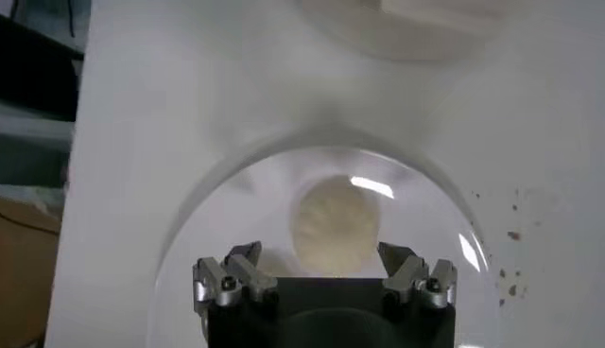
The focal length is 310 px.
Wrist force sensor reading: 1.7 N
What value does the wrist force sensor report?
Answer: The wrist force sensor reports 1.7 N.
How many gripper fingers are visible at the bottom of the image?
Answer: Two gripper fingers are visible.
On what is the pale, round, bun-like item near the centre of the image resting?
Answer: On a round, shiny plate
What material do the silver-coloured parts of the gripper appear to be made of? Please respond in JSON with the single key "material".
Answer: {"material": "metal"}
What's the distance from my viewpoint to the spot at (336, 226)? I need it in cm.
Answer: 29.8cm
